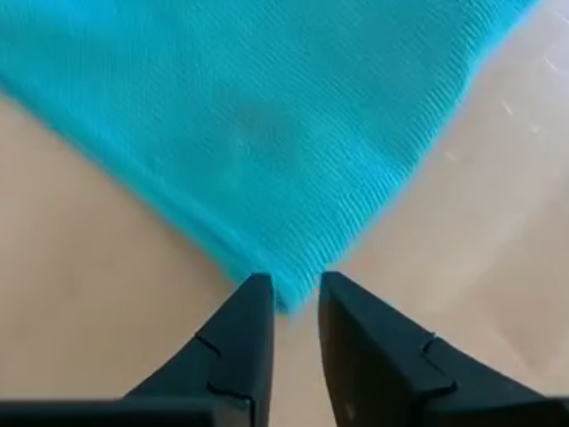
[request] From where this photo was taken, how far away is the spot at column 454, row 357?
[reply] approximately 7.0 centimeters
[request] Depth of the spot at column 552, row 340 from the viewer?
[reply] approximately 21.4 centimeters
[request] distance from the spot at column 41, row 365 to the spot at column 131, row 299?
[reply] approximately 3.2 centimeters
